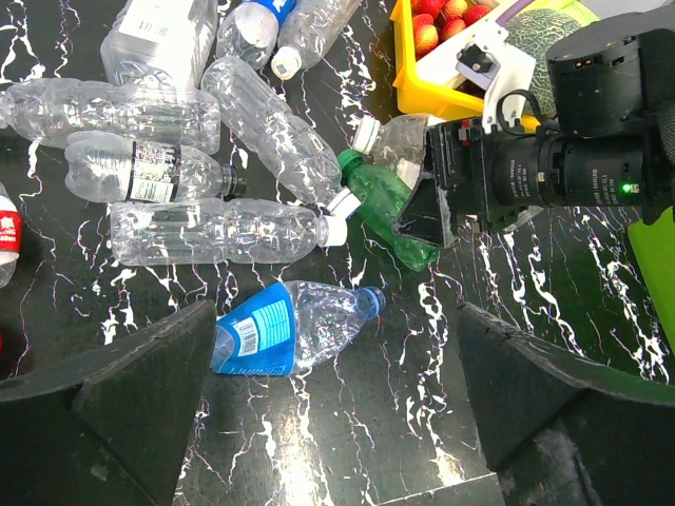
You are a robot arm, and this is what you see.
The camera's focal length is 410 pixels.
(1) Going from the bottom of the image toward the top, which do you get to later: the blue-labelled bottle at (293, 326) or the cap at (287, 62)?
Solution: the cap
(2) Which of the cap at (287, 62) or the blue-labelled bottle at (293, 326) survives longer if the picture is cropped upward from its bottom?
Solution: the cap
